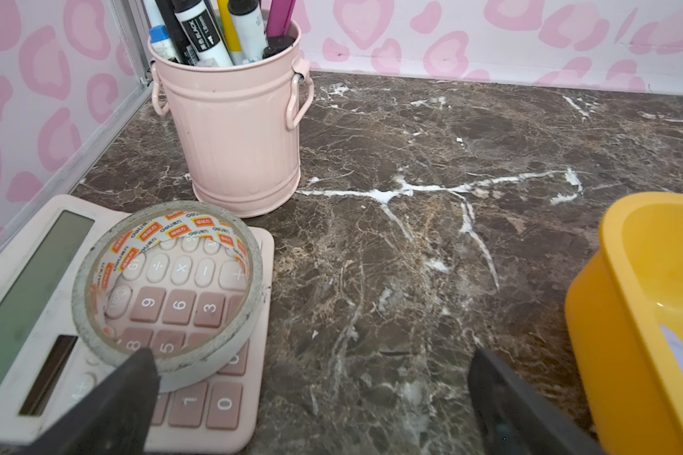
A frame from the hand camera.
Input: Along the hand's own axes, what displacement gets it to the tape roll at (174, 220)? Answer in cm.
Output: 8.3 cm left, 2.2 cm down and 10.4 cm forward.
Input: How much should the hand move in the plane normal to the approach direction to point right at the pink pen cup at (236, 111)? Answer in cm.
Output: 4.4 cm left and 3.5 cm up.
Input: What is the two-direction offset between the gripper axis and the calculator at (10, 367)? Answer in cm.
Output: 14.1 cm left and 5.4 cm down.
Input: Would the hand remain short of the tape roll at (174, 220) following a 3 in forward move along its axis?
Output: Yep.
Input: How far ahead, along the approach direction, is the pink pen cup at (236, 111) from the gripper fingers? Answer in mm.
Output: 126 mm.
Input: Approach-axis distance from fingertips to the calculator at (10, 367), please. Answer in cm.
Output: 3.6 cm.
